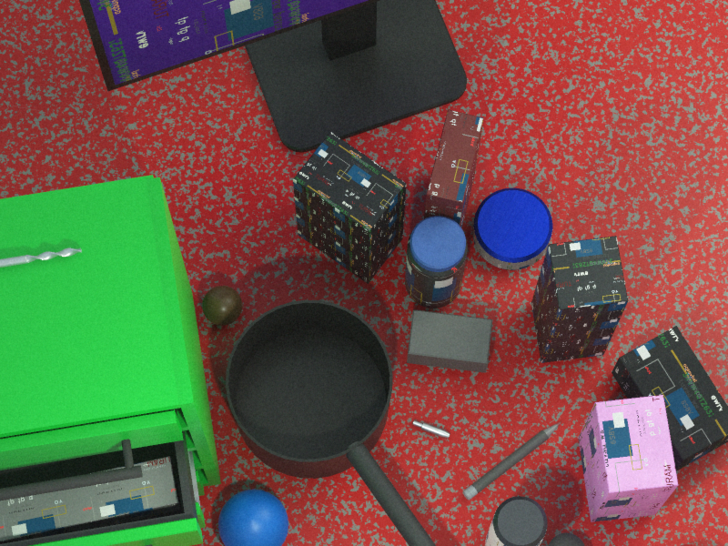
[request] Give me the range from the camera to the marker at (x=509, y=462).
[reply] Roughly 2.06 m from the viewpoint.
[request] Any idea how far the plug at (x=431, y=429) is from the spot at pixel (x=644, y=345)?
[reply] Around 0.24 m, point to point.
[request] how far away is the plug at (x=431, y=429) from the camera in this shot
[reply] Depth: 2.07 m.
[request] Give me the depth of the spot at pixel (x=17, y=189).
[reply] Close to 2.16 m.
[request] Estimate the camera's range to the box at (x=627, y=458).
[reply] That's 1.91 m.
